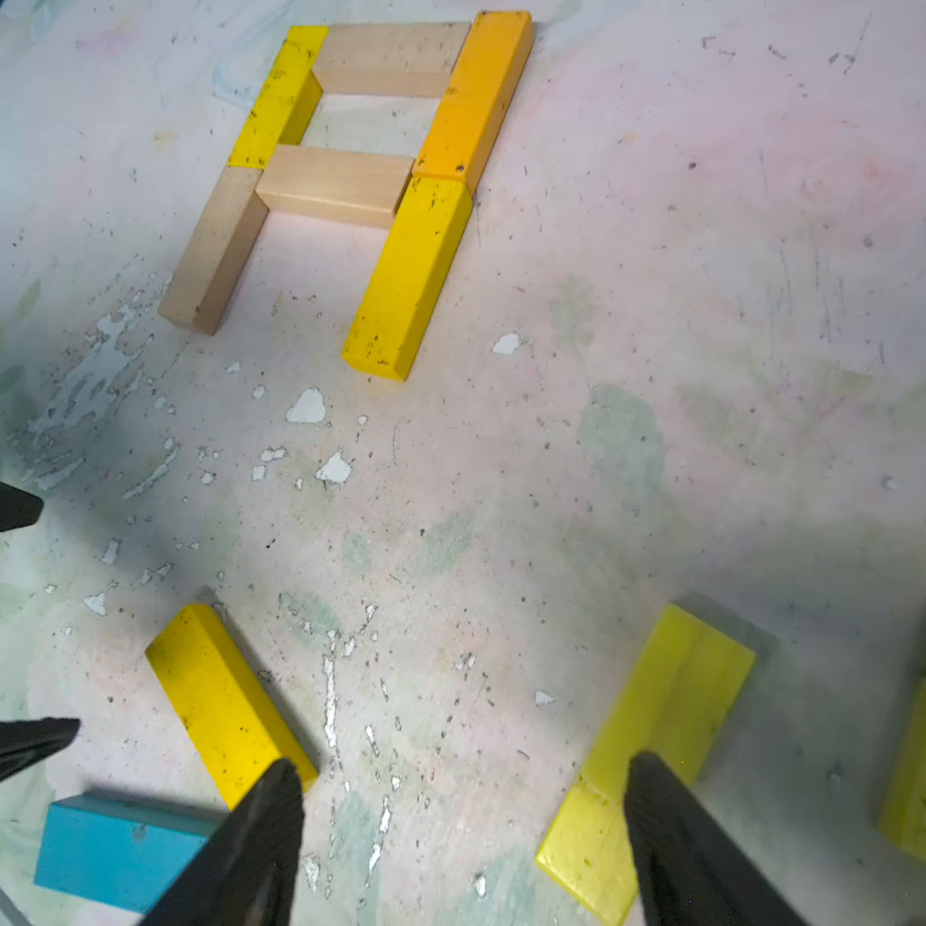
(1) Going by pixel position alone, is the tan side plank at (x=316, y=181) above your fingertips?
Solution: yes
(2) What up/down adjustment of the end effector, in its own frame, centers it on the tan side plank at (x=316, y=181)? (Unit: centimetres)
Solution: 9.6 up
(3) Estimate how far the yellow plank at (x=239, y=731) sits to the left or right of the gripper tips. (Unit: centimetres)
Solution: 8.5 left
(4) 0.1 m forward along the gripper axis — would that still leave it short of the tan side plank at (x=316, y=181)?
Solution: yes
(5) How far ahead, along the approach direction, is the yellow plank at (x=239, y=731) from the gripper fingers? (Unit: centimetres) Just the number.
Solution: 8.1
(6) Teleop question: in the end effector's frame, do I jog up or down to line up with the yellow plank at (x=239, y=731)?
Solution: down
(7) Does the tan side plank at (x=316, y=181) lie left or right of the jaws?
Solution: left
